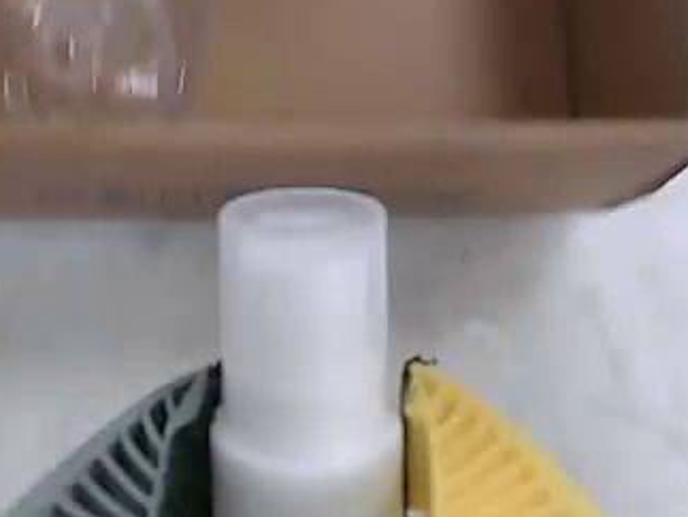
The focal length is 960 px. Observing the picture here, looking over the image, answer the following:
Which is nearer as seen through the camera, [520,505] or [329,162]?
[520,505]

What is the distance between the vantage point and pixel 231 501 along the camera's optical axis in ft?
0.372

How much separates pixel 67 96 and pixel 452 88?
9.1 cm

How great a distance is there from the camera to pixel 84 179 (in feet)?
0.612

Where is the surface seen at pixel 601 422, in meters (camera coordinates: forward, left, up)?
(0.219, -0.058, -0.037)

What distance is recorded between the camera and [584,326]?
8.80 inches

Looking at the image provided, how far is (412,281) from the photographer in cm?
22.1

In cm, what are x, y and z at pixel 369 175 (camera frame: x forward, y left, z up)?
(19.1, -0.5, 1.7)

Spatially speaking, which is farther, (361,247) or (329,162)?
(329,162)

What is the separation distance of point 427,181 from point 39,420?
97 millimetres

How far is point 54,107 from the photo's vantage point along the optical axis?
0.216 metres

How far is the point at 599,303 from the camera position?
0.225 meters

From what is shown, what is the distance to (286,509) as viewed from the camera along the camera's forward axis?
11.0cm

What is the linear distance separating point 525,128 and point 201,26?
3.50 inches

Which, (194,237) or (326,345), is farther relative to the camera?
(194,237)

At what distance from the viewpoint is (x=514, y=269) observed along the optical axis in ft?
0.734

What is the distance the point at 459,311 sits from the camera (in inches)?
8.66

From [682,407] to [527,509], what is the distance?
0.136 m

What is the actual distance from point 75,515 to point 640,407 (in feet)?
0.513

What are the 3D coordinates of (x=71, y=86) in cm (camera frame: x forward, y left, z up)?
(21.7, 6.2, 3.9)
